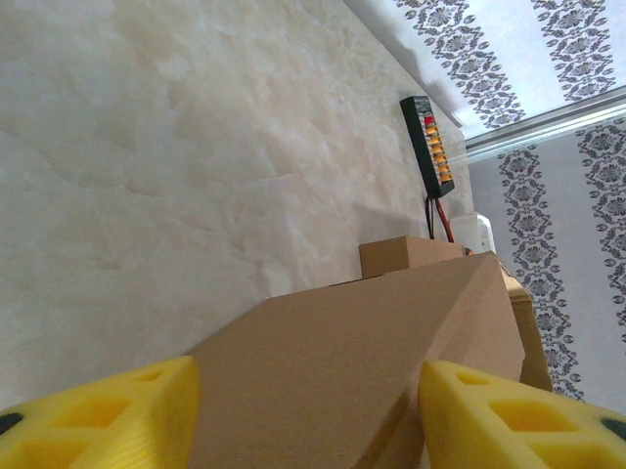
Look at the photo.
What forward advance puts the fingertips level with the box at (x=309, y=378) in cm? Leave out the unit. 2
Is the pointing axis of your fingers within 5 cm of the box at (x=309, y=378)? yes
